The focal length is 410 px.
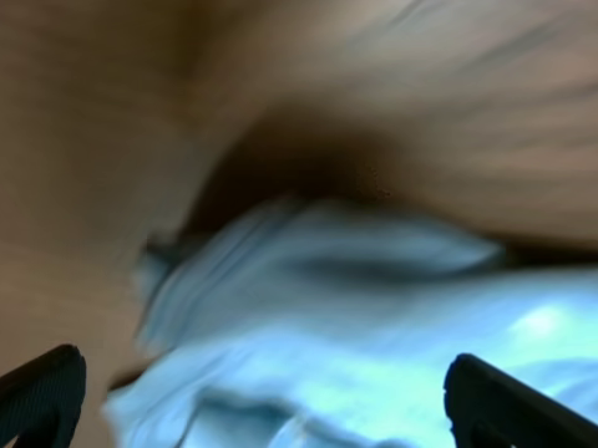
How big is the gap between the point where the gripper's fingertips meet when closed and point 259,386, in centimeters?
10.3

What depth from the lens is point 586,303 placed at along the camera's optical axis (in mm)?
157

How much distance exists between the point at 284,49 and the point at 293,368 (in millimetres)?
133

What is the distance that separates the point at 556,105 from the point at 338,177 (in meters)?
0.06

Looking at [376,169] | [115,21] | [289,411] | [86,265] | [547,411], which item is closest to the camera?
[547,411]

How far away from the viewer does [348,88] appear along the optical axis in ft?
0.38

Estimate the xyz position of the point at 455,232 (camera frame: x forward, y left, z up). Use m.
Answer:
(0.143, -0.053, -0.003)

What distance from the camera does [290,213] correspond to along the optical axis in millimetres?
139

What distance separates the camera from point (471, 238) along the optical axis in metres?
0.14

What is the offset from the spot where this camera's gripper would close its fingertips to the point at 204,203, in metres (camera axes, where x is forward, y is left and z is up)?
(0.042, 0.024, 0.041)

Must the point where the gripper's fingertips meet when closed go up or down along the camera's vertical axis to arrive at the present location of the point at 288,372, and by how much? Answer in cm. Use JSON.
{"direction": "down", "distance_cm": 3.3}

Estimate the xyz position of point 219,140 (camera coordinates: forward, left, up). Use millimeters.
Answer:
(125, 25, 26)

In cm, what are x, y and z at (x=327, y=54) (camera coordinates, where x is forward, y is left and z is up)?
(11.2, -0.7, 4.7)

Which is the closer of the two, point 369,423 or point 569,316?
point 569,316

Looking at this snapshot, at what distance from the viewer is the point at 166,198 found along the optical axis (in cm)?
13.6

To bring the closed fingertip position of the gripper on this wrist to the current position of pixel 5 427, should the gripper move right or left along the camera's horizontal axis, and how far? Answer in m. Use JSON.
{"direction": "left", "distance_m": 0.041}

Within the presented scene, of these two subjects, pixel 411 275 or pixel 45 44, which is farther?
pixel 411 275

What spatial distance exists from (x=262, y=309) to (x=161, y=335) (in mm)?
48

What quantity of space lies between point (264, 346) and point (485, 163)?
0.363 feet

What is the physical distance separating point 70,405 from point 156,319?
8.1cm

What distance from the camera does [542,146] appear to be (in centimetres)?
12.7

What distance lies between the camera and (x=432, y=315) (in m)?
0.16

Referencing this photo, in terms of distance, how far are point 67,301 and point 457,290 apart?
157 mm

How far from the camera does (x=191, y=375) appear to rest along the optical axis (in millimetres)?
184

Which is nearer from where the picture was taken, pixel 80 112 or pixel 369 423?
pixel 80 112

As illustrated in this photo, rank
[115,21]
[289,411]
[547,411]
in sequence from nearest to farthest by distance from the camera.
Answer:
[547,411] < [115,21] < [289,411]

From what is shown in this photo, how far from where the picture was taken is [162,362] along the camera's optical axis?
18.0 cm
